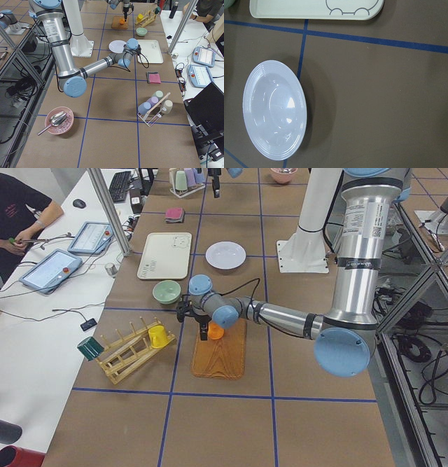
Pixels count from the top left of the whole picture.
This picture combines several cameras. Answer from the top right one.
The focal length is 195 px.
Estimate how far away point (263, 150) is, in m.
0.453
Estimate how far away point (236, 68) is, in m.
0.578
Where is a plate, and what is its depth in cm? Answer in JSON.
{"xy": [273, 110], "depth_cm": 47.0}
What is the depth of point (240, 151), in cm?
56.8
